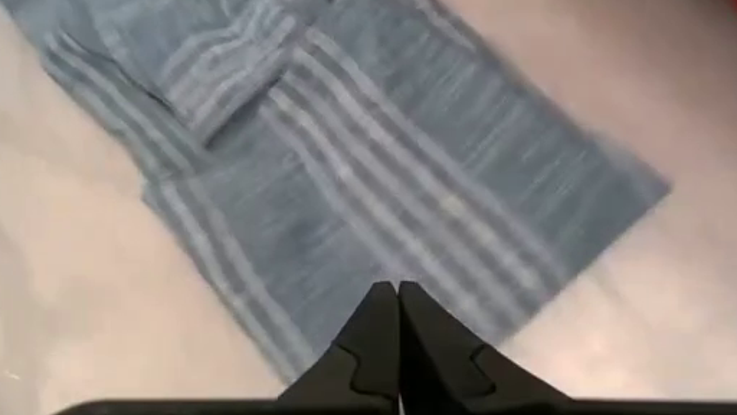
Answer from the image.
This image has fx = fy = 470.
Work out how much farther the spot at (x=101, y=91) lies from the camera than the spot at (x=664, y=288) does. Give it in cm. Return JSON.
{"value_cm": 11.0}
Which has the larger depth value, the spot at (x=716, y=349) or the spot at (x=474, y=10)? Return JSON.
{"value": "spot at (x=474, y=10)"}
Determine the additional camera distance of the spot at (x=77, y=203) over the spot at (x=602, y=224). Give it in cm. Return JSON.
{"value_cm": 8.1}
